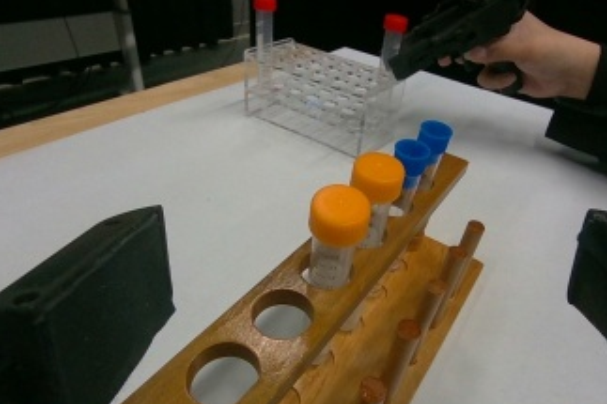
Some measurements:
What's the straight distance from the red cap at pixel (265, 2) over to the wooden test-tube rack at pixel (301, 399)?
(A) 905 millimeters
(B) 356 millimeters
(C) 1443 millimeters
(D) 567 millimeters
(B)

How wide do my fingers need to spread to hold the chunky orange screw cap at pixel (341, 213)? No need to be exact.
20 millimeters.

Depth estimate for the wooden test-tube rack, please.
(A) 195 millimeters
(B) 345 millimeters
(A)

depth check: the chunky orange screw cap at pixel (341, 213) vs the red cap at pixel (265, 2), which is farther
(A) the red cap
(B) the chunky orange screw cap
(A)

